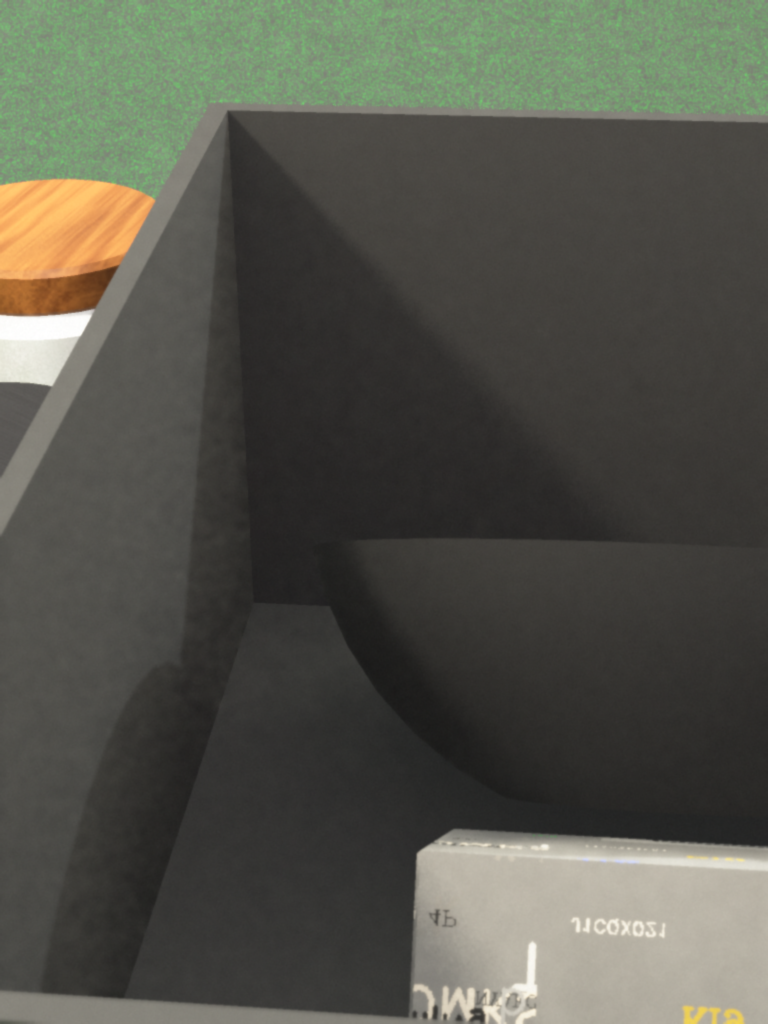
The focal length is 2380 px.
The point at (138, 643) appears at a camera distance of 60.2 centimeters.
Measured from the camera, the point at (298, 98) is 410.7 centimeters away.
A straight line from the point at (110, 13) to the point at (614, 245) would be 400.9 centimeters long.
